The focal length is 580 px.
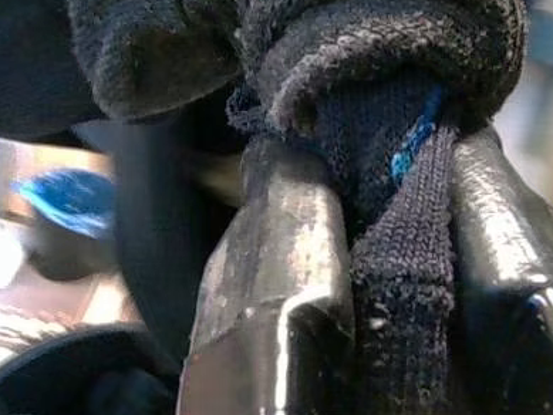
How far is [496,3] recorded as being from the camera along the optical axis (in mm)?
70

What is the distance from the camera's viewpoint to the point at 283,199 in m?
0.064

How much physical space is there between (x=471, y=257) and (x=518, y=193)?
0.035 ft

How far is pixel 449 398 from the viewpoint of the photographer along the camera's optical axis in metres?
0.060

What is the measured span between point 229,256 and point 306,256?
1.1 cm

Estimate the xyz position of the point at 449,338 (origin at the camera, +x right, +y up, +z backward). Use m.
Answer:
(0.018, -0.014, -0.061)

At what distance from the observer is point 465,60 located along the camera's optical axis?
0.220 ft

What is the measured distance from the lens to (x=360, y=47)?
6.4 cm

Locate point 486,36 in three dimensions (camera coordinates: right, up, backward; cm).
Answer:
(2.6, 2.2, -6.9)

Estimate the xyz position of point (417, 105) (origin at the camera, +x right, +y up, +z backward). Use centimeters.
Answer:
(1.7, 1.2, -6.7)

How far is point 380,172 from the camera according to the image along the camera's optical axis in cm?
6.5

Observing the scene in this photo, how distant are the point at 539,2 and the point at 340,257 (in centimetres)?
15.3

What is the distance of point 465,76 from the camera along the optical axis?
0.222ft

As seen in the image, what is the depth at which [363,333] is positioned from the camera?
5.9 cm

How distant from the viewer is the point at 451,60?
6.6cm

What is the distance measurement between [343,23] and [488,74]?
2.0cm
